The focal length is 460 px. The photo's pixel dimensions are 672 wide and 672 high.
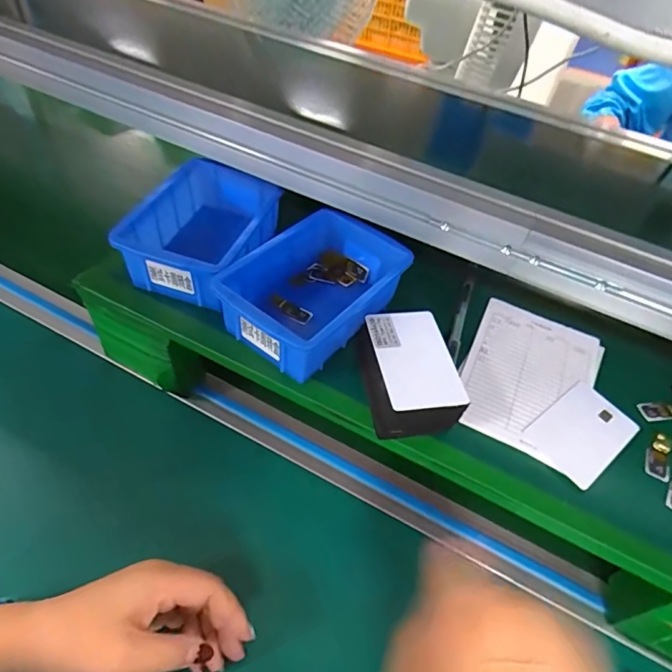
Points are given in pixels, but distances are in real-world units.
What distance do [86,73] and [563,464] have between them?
1.644 feet

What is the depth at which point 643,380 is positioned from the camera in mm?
391

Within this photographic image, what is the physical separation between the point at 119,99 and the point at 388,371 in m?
0.33

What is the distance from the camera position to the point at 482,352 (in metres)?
0.39

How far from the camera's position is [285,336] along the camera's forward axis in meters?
0.31

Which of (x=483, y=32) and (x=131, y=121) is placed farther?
(x=483, y=32)

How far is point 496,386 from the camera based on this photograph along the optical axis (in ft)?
1.21

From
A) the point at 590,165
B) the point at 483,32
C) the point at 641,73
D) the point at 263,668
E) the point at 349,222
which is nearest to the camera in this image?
the point at 263,668

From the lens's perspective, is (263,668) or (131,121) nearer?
(263,668)

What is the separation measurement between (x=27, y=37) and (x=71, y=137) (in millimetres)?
408

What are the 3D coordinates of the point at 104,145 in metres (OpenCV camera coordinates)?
(-0.372, -0.306, 0.743)

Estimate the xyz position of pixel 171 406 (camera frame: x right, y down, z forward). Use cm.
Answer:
(-15.6, 6.7, 43.8)

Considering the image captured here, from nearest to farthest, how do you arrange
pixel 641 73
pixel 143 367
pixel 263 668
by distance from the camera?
pixel 263 668 → pixel 143 367 → pixel 641 73

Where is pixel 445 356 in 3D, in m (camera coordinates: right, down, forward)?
(0.078, 0.014, 0.328)

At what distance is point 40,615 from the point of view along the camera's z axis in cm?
27.5

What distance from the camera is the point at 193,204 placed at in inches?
17.77

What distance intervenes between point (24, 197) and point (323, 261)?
3.435 feet

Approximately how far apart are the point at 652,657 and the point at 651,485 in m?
0.13

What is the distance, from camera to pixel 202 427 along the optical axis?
0.44 meters

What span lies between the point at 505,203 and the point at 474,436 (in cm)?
16.9

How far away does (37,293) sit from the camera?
514mm

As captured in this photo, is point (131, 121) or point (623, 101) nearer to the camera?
point (131, 121)

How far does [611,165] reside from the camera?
572mm
